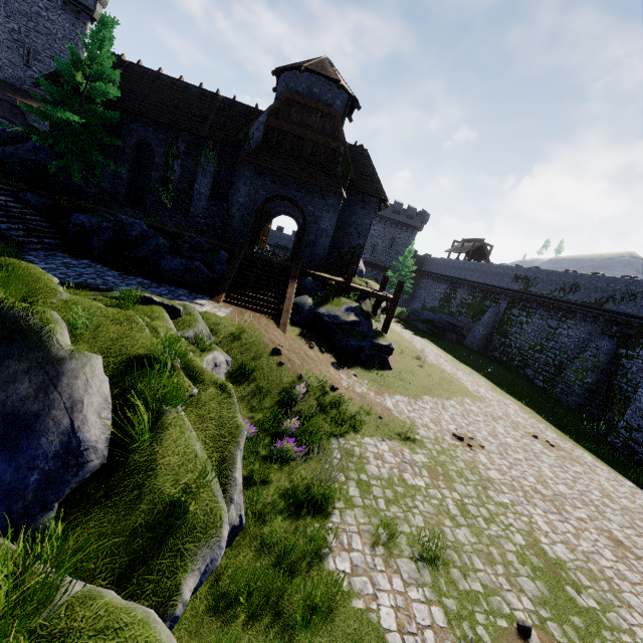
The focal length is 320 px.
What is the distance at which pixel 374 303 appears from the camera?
21703 mm

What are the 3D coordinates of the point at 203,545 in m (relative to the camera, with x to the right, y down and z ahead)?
(-1.62, 3.06, 4.40)

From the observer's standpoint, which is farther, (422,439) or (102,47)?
(102,47)

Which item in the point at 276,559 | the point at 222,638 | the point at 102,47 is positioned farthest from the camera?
the point at 102,47

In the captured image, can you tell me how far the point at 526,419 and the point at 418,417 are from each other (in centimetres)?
826

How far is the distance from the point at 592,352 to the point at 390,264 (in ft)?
116

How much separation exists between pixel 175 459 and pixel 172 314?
19.0ft

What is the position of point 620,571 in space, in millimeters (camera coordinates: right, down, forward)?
(7423, 6200, 7984)

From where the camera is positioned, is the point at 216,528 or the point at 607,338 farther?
the point at 607,338

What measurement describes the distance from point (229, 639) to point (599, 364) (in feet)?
96.2

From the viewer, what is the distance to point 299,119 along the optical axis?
1819 centimetres

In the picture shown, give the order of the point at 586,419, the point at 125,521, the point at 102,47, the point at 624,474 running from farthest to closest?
the point at 586,419
the point at 102,47
the point at 624,474
the point at 125,521

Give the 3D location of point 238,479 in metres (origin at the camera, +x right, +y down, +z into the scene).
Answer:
(-1.48, 2.83, 5.75)

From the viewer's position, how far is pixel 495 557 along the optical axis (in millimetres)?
7211

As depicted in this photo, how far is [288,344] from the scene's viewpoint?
13.0m

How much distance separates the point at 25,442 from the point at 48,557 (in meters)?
1.31

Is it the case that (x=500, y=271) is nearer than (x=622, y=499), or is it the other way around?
(x=622, y=499)

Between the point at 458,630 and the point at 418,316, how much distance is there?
128ft

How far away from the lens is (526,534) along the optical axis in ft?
27.1

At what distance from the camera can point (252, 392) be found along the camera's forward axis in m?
10.2

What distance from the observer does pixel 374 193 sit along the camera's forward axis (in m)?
22.0

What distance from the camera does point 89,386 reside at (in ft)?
13.8

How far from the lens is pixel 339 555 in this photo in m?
6.07
